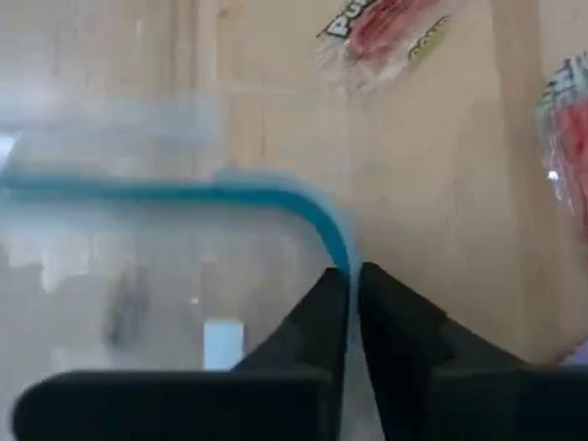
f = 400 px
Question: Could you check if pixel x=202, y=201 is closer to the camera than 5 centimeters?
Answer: no

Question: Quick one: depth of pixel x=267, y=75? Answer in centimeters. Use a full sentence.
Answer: The estimated depth of pixel x=267, y=75 from the camera is 10.8 centimeters.

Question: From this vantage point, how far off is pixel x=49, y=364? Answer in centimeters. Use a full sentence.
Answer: The z-distance from the camera to pixel x=49, y=364 is 11.2 centimeters.

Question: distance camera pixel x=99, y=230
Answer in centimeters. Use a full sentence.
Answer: The z-distance from the camera to pixel x=99, y=230 is 11.5 centimeters.

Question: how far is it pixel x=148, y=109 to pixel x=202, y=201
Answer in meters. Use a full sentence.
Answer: Measured in 3D, the distance from pixel x=148, y=109 to pixel x=202, y=201 is 0.031 meters.

